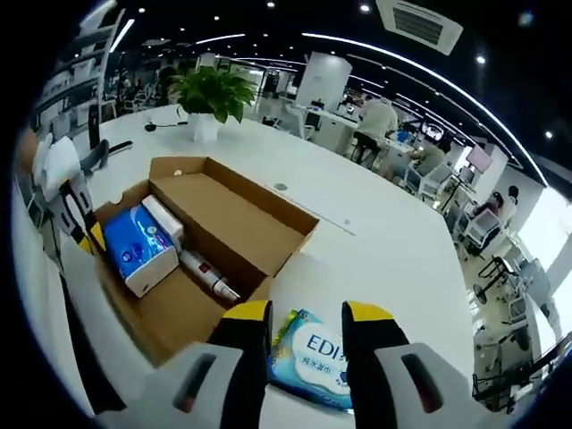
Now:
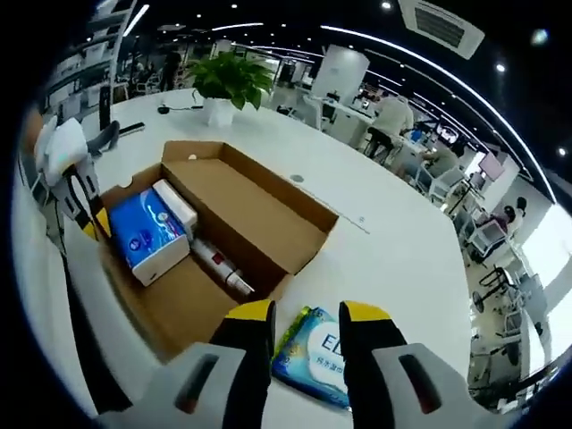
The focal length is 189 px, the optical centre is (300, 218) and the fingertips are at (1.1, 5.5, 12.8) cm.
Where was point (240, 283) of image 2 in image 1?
[226, 290]
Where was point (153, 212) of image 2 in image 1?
[142, 226]
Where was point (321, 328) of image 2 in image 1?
[305, 329]
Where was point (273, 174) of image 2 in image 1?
[253, 184]
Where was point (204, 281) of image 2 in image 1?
[192, 290]
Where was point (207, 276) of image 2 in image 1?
[195, 285]
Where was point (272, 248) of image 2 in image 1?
[254, 254]
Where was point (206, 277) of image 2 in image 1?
[194, 285]
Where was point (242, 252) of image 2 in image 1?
[227, 260]
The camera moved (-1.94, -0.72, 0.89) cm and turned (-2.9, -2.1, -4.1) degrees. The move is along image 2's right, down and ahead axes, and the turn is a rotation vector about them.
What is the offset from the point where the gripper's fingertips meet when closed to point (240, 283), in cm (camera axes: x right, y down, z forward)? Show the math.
Same point in image 1: (226, 290)
Lens distortion: too large to triangulate
Depth ≈ 23.3 cm
Right of the camera ≈ -8.1 cm
Down from the camera ≈ 8.7 cm
Offset = (right, down, depth) - fingertips = (-8.1, 8.7, 23.3) - (1.1, 5.5, 12.8) = (-9.2, 3.2, 10.5) cm
Is that point where the fingertips would close? no
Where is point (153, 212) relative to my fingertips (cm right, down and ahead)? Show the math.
Same point in image 1: (142, 226)
Lens distortion: too large to triangulate
Depth ≈ 21.9 cm
Right of the camera ≈ -22.0 cm
Down from the camera ≈ -1.0 cm
Offset = (right, down, depth) - fingertips = (-22.0, -1.0, 21.9) - (1.1, 5.5, 12.8) = (-23.1, -6.5, 9.1) cm
Is that point where the fingertips would close? no
